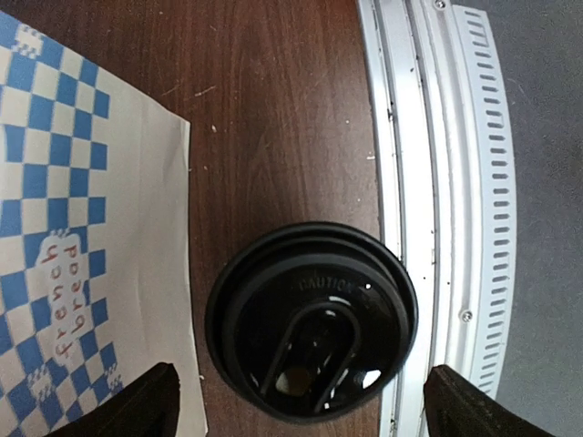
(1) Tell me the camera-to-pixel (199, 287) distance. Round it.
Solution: 23 cm
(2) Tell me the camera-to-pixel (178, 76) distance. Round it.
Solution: 21 cm
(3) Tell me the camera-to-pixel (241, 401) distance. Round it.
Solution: 24 cm
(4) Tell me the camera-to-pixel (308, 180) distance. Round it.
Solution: 22 cm
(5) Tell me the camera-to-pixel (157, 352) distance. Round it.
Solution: 17 cm
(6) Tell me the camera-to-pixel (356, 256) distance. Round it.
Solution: 11 cm
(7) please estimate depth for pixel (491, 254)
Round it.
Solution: 23 cm
